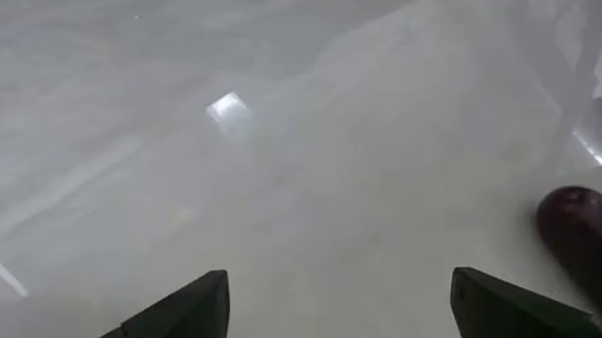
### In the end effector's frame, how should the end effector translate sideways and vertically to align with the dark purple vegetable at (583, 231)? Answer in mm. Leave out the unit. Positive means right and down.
[160, 41]

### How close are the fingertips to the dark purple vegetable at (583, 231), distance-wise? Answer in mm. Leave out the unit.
219

